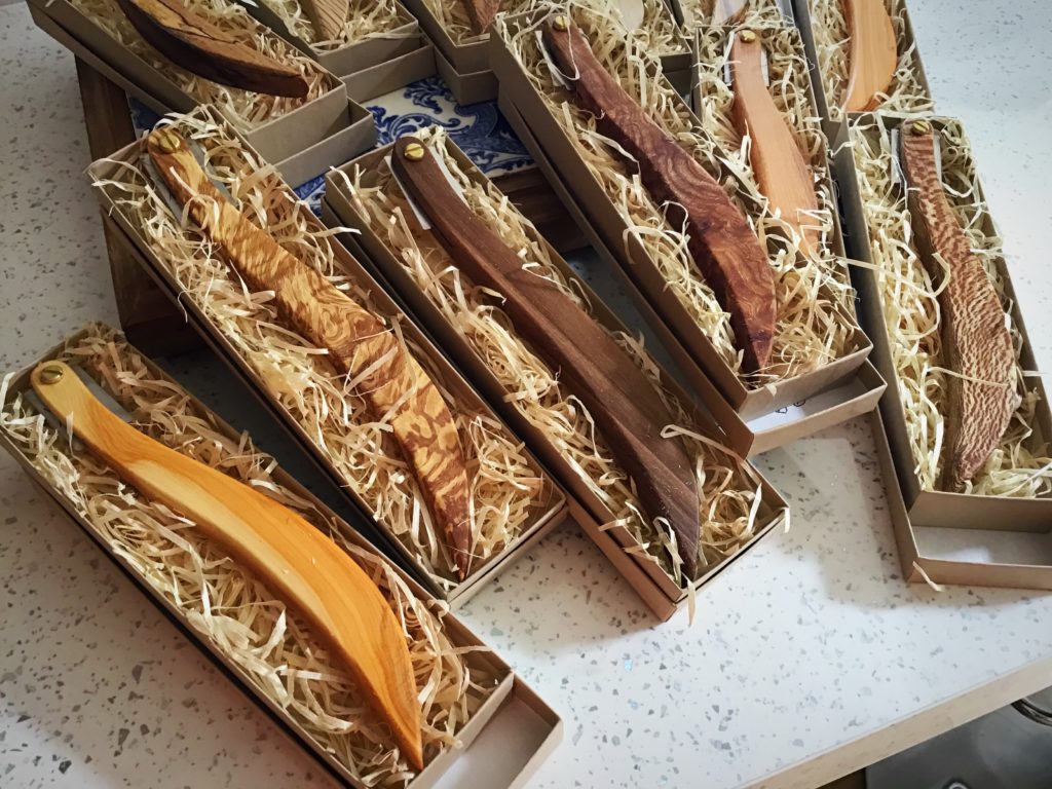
Find the distance between the kraft paper box at x=311, y=445 and the camera.
[A] 53.1 centimeters
[B] 99.4 centimeters
A
Find the distance between the reddish brown wooden knife at x=565, y=348 and the camera.
[A] 56.4 centimeters
[B] 36.2 centimeters
A
Find the distance between the point at x=913, y=527 and the camera.
[A] 30.0 centimeters
[B] 57.5 centimeters
B
Find the distance between the cardboard gift box at x=291, y=399 and the camera.
[A] 99.3 centimeters
[B] 54.1 centimeters
[C] 29.4 centimeters
[D] 16.0 centimeters
B
Find the distance between the figured grain wood knife at x=339, y=337 and the camera.
[A] 55.6 centimeters
[B] 109.3 centimeters
A
Find the distance between the point at x=1012, y=498 and the camera.
[A] 140.0 centimeters
[B] 87.8 centimeters
[C] 34.6 centimeters
[D] 55.1 centimeters
D
What's the camera's distance to the point at x=179, y=429?
[A] 31.9 centimeters
[B] 54.7 centimeters
B
Kindly provide the distance between the figured grain wood knife at x=339, y=337 and the reddish brown wooden knife at x=565, y=348.
[A] 6.3 centimeters
[B] 3.0 centimeters
[C] 4.4 centimeters
[D] 9.0 centimeters
D
